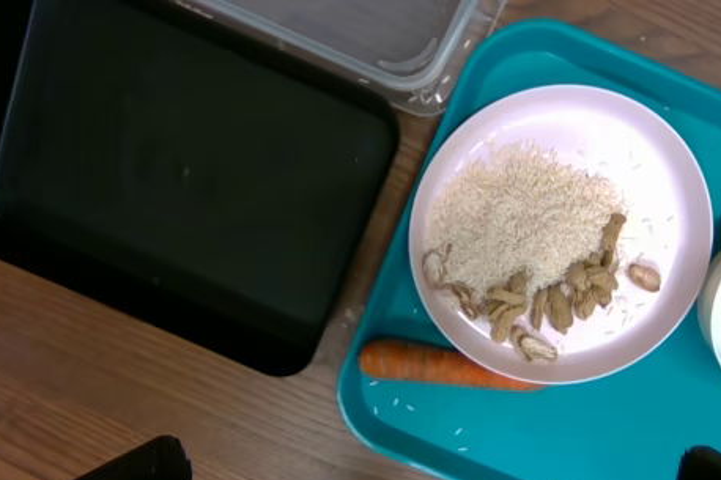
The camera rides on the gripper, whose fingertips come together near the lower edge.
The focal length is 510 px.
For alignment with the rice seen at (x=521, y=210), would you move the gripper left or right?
right
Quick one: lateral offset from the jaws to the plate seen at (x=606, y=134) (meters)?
right 0.105
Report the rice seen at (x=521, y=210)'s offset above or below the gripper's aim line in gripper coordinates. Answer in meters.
down 0.028
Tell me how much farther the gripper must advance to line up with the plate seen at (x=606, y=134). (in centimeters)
25.1
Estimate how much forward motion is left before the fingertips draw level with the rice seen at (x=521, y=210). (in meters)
0.244
